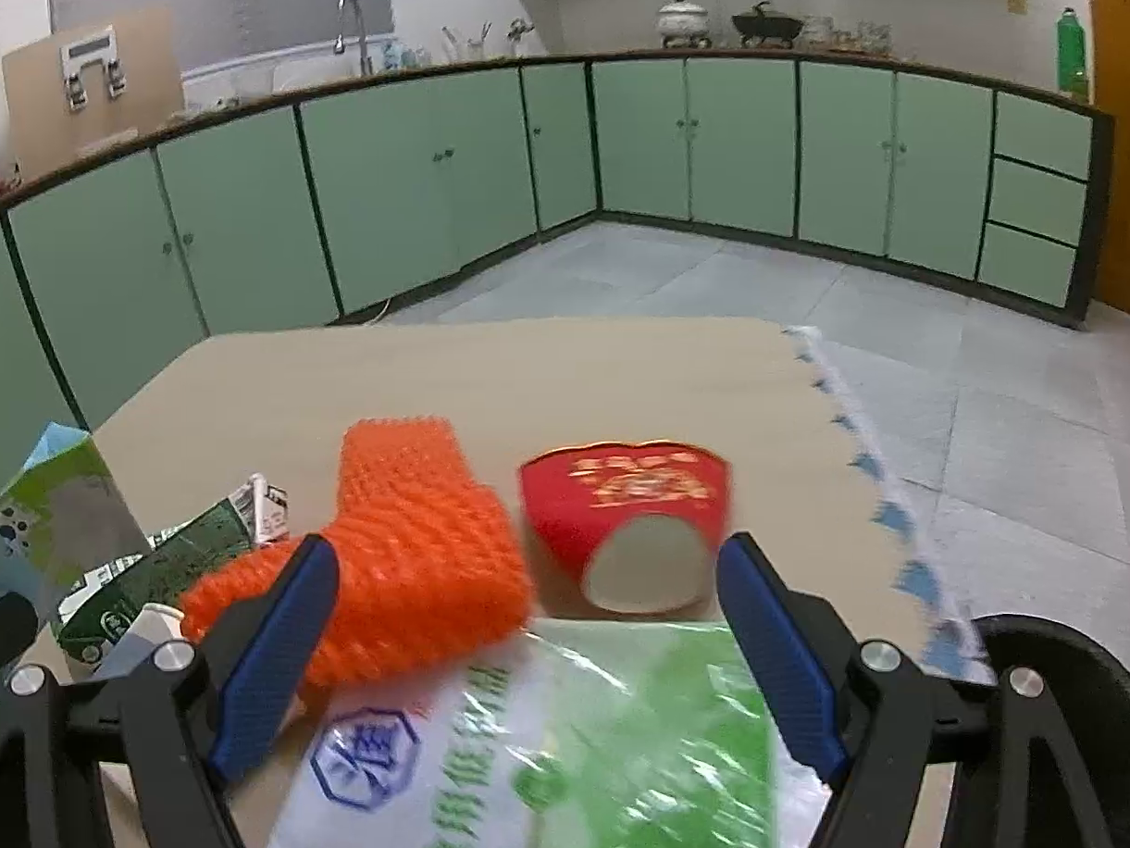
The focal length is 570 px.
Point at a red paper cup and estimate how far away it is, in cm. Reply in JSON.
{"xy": [620, 522], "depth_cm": 18.6}
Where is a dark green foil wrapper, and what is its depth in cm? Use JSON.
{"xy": [176, 568], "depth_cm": 19.9}
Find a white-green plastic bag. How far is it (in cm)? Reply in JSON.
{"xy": [555, 791], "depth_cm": 13.6}
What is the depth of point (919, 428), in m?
1.027
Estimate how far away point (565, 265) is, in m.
2.048
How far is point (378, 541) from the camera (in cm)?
16.8
